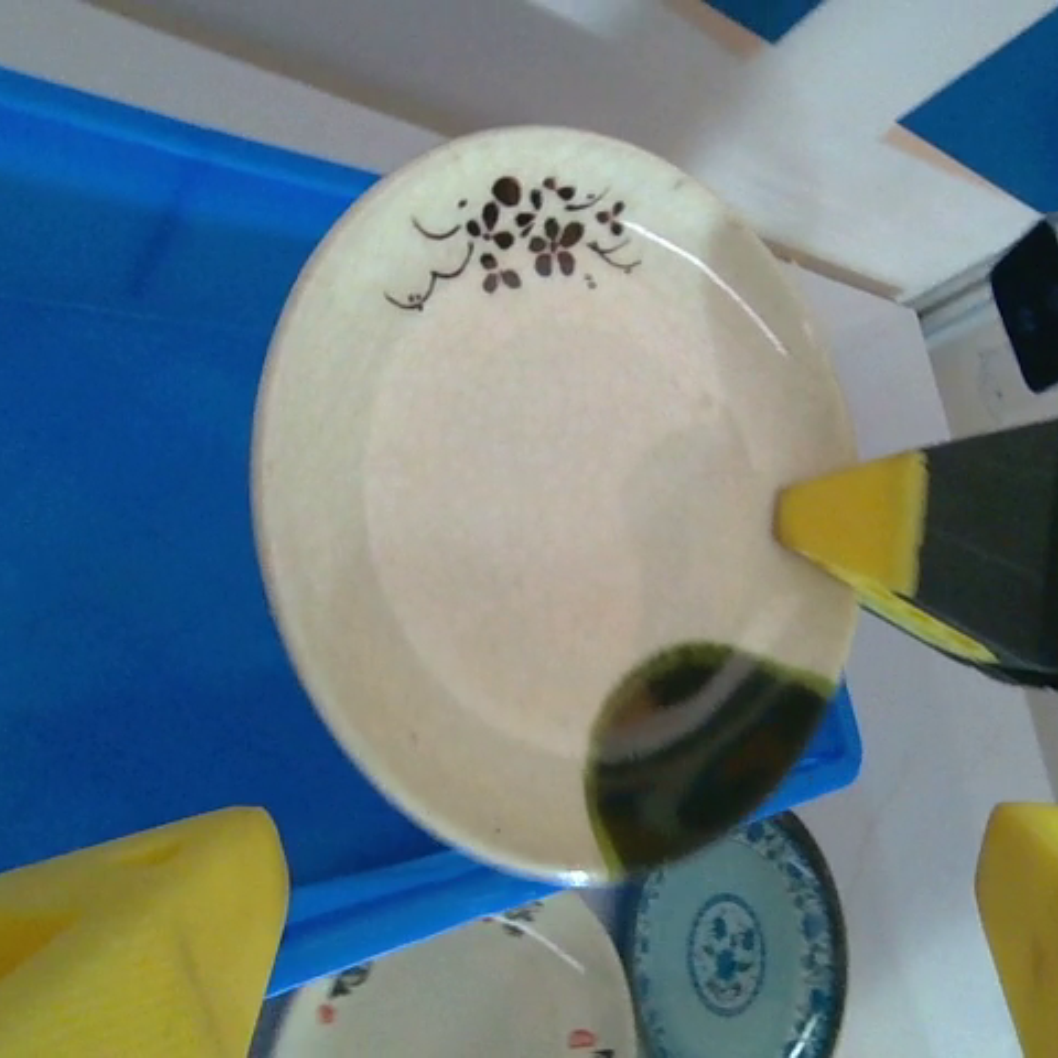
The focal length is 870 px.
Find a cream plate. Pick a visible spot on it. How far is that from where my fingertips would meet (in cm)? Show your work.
Where the fingertips would meet: at (630, 850), depth ≈ 9.4 cm
Cream plate: at (549, 384), depth ≈ 18.6 cm
Forward = object depth - fingertip depth = 18.6 - 9.4 = 9.2 cm
Right of the fingertips ≈ -1.6 cm
Down from the fingertips ≈ -6.6 cm
Straight-line distance = √(forward² + right² + down²) = √(9.2² + (-1.6)² + (-6.6)²) = 11.4 cm
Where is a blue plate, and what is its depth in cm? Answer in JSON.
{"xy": [735, 937], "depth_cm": 42.3}
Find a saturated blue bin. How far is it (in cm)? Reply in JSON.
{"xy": [109, 252], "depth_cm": 28.3}
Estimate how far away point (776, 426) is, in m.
0.221
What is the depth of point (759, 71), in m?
0.481
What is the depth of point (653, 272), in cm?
20.1
